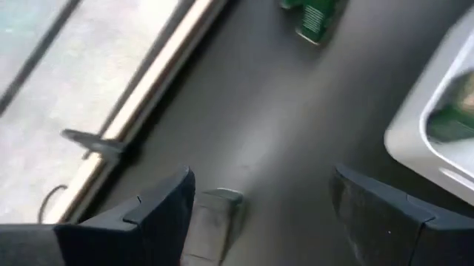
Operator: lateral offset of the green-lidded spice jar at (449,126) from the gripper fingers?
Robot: 16.7 cm to the right.
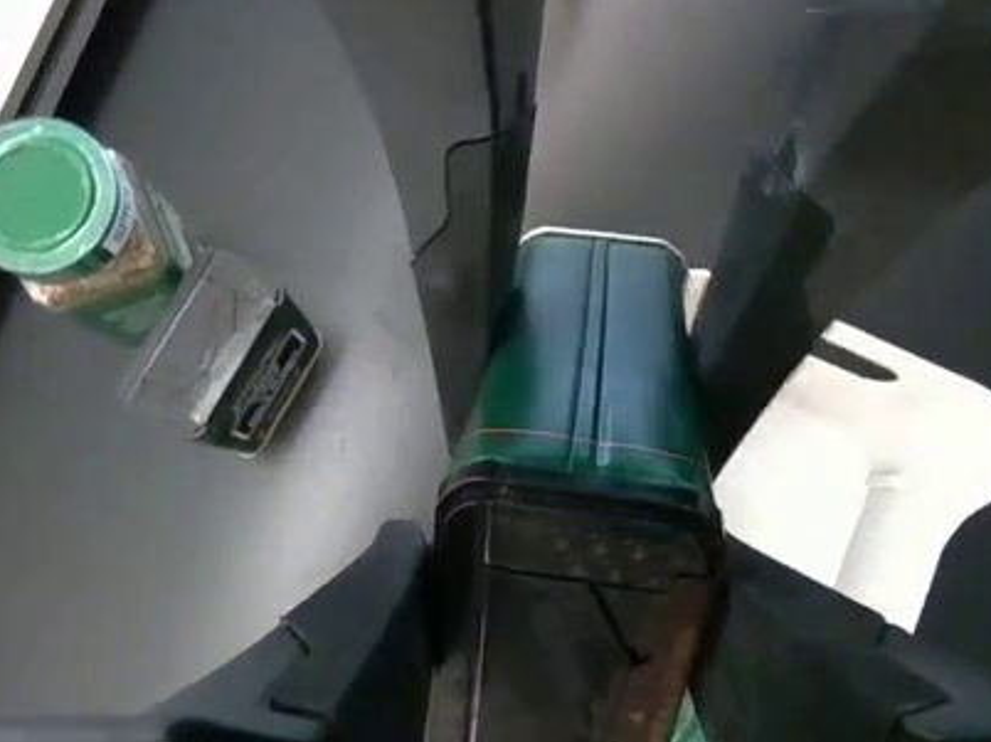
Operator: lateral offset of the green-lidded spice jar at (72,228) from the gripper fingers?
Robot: 12.5 cm to the left.
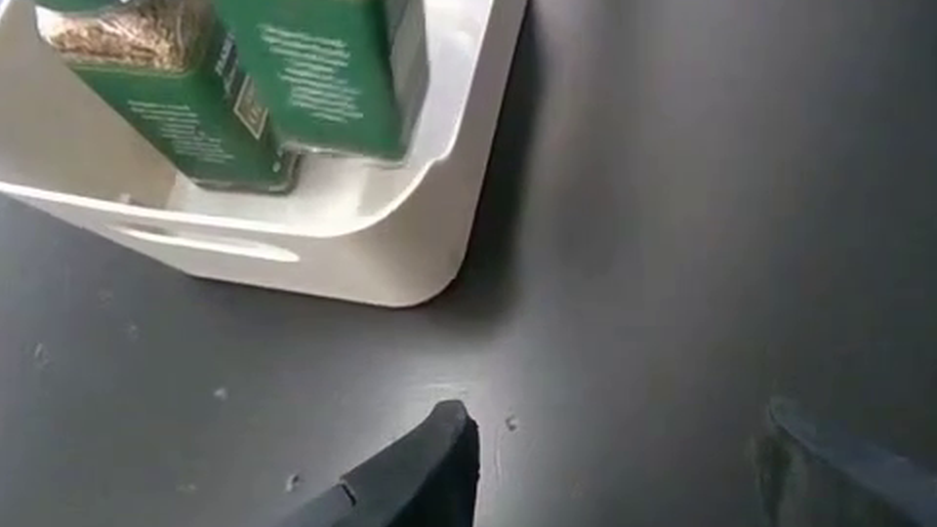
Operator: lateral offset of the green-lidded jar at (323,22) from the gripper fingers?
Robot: 6.9 cm to the left.
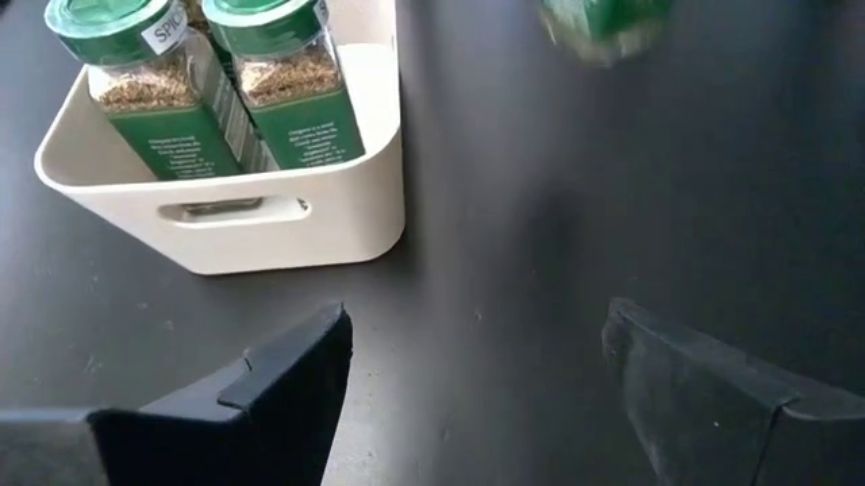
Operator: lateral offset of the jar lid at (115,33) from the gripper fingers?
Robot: 12.3 cm to the left.
